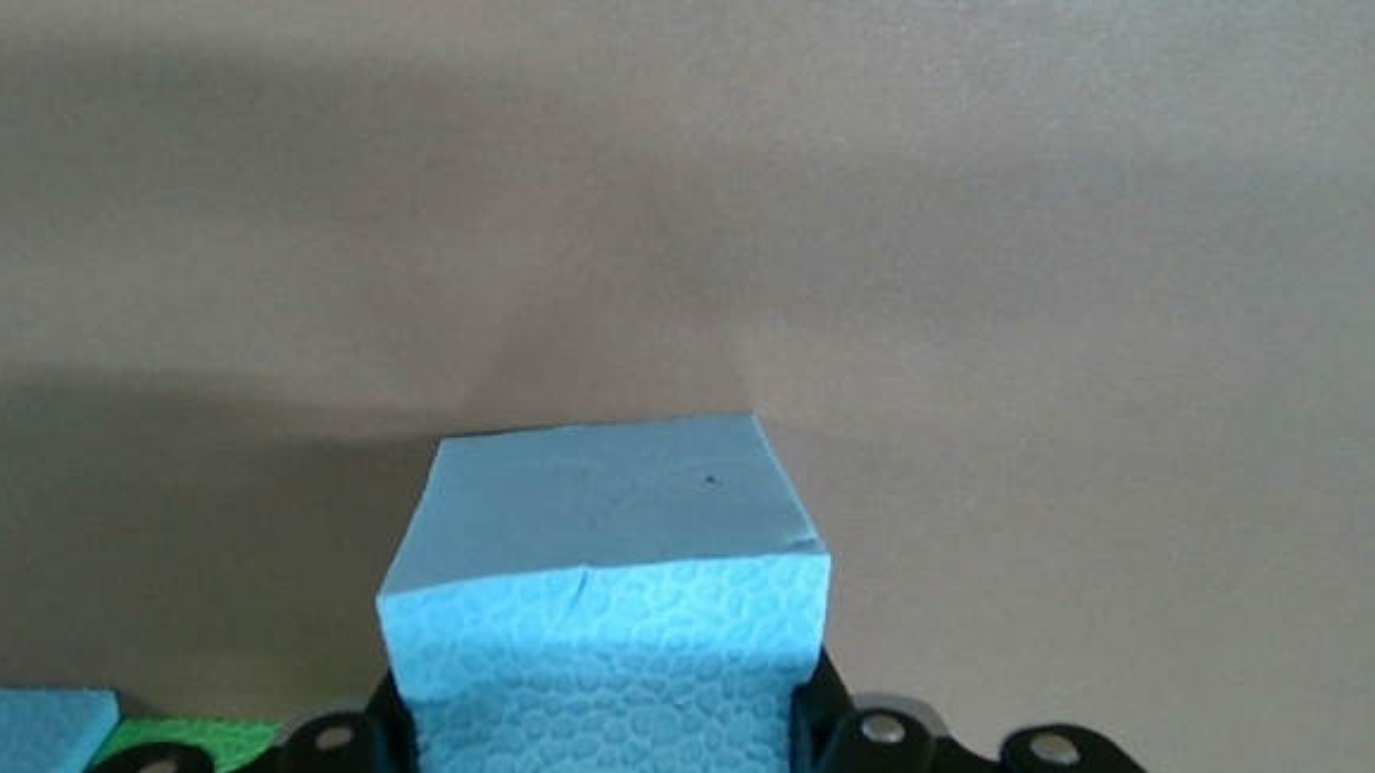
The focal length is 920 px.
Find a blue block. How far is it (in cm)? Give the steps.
Pixel: (603, 602)
Edge pixels: (388, 645), (819, 645)
Apparent size = 819 - 388 = 431 px
True size ≈ 5.7 cm
Depth = focal length * true size / apparent size = 920 * 5.7 / 431 = 12.2 cm
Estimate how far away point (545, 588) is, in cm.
11.8
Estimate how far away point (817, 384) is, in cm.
17.7
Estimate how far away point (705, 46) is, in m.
0.16
